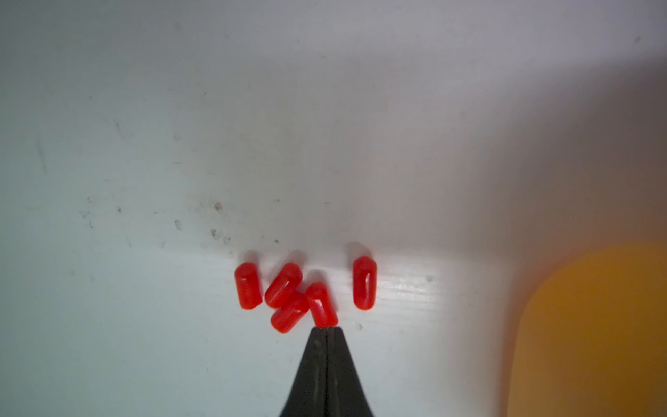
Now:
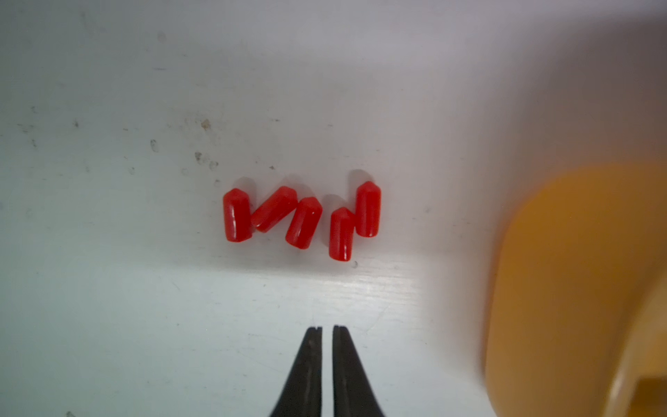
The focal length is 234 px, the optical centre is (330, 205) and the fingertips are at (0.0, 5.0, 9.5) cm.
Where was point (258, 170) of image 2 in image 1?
[264, 243]
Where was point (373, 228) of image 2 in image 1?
[370, 300]
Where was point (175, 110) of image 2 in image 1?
[192, 195]
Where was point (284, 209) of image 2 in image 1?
[289, 283]
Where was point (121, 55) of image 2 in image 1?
[147, 153]
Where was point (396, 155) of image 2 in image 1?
[392, 229]
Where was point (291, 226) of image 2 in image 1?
[295, 299]
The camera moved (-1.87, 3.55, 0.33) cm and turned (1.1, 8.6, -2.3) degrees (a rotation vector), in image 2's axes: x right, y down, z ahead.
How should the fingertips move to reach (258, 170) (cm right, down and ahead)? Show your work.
In image 1: (264, 243)
Lens distortion: small
Without the rotation = (264, 243) rotated by (-1.1, -8.6, 2.3) degrees = (222, 246)
Shift in y = 246 - 170 = 76 px
Pixels from centre = 246 - 205 = 41 px
Depth = (focal length * move down - pixels from centre * move ahead) / shift = (234 * 3.55 - 41 * 0.33) / 76 = (830.7 - 13.53) / 76 = 817.17 / 76 = 10.8 cm
Right of the camera = (x - centre x) * depth / focal length = (258 - 330) * 10.8 / 234 = -3.3 cm
Down from the camera = (y - centre y) * depth / focal length = (170 - 205) * 10.8 / 234 = -1.6 cm
Offset = (right, down, depth) - fingertips = (-3.3, -1.6, 10.8) - (0.0, 5.0, 9.5) = (-3.3, -6.6, 1.3) cm
Between the fingers? no
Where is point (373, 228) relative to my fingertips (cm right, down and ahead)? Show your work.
In image 1: (370, 300)
Lens distortion: small
Without the rotation = (370, 300) rotated by (-1.1, -8.6, 2.3) degrees = (331, 305)
Shift in y = 305 - 228 = 77 px
Pixels from centre = 305 - 205 = 100 px
Depth = (focal length * move down - pixels from centre * move ahead) / shift = (234 * 3.55 - 100 * 0.33) / 77 = (830.7 - 33) / 77 = 797.7 / 77 = 10.4 cm
Right of the camera = (x - centre x) * depth / focal length = (373 - 330) * 10.4 / 234 = 1.9 cm
Down from the camera = (y - centre y) * depth / focal length = (228 - 205) * 10.4 / 234 = 1.0 cm
Offset = (right, down, depth) - fingertips = (1.9, 1.0, 10.4) - (0.0, 5.0, 9.5) = (1.9, -4.0, 0.9) cm
Between the fingers? no
